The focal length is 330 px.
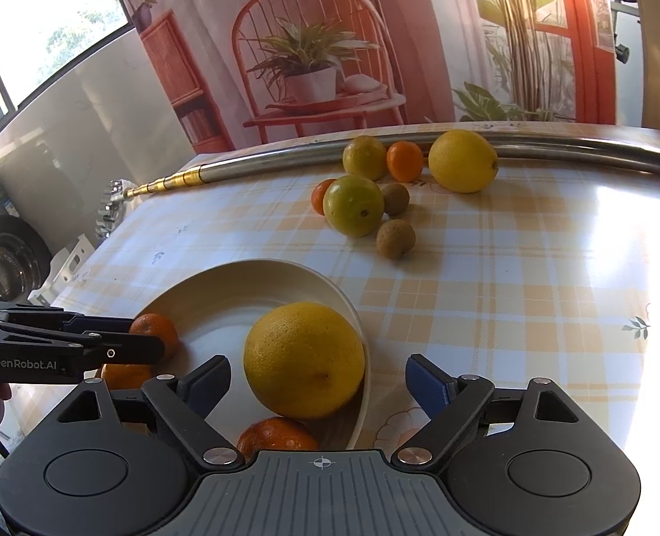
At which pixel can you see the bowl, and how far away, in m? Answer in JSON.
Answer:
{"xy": [245, 267], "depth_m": 0.228}

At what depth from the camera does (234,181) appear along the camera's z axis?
1.612 ft

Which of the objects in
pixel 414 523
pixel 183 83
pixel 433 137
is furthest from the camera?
pixel 183 83

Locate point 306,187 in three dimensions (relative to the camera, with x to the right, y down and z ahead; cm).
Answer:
(-2.9, -10.0, 40.1)

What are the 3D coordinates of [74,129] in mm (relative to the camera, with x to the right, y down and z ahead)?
(-1172, -666, 1096)

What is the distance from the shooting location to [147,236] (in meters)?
0.46

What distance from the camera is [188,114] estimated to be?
1.06 meters

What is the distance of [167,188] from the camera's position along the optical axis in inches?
22.87

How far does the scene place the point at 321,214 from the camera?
0.34m

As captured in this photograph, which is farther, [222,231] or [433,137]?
[222,231]

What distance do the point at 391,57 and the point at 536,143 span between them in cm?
54.2

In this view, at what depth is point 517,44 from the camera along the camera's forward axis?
0.54 metres

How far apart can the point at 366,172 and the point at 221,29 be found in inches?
32.43

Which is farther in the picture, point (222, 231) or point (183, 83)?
point (183, 83)

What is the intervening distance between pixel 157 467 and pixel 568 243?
0.967 feet

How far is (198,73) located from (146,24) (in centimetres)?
30.9

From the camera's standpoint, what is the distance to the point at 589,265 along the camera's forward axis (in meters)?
0.20

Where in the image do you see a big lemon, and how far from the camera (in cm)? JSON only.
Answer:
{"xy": [305, 360], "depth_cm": 11.7}

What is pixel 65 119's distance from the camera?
105.1cm
